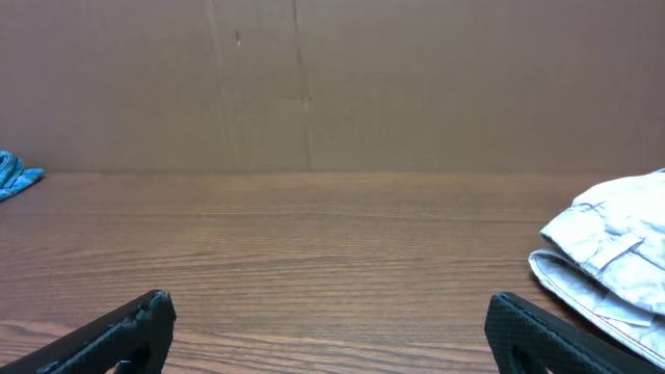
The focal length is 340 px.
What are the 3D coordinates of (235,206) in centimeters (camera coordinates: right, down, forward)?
(-15.0, 3.3, 53.7)

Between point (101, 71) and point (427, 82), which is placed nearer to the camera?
point (427, 82)

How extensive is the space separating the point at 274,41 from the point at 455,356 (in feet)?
1.646

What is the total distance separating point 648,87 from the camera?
20.62 inches

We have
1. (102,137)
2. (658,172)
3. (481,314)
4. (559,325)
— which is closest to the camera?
(559,325)

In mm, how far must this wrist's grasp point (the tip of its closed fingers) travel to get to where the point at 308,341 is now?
234

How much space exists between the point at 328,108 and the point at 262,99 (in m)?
0.118

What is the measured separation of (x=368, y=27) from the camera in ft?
1.726

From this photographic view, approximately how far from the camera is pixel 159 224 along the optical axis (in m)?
0.499

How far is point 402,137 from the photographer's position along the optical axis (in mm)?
598

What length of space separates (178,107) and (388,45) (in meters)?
0.388

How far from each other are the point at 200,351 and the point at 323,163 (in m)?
0.400

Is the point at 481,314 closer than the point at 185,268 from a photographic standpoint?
Yes

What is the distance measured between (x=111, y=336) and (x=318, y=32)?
54.2 cm

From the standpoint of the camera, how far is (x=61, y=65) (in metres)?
0.604

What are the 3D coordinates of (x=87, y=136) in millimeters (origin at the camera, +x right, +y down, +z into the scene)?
(-482, -97, 665)

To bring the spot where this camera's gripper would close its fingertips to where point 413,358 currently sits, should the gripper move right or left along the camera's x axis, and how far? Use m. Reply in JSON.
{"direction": "right", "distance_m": 0.070}

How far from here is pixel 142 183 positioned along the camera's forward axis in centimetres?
63.6

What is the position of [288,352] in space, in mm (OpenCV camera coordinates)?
(-36, 146, 293)

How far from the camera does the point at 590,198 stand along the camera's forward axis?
34.3cm

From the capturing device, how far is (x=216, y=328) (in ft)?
1.050

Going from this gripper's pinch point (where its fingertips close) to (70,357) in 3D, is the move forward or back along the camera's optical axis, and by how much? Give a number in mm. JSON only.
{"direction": "back", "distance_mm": 36}

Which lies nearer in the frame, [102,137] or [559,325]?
[559,325]

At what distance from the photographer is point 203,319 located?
1.088 ft

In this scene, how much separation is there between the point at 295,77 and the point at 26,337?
47.4 centimetres

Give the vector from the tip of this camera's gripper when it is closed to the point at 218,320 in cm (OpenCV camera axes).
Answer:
(-10.9, 9.8, 23.4)

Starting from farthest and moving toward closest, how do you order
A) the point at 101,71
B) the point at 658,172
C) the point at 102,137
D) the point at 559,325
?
the point at 102,137 > the point at 101,71 > the point at 658,172 > the point at 559,325
